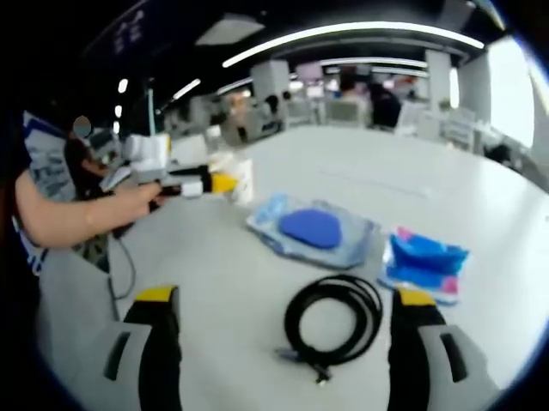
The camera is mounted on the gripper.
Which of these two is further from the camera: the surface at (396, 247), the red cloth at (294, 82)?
I'd need a view that shows the red cloth, and this one doesn't.

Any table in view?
yes

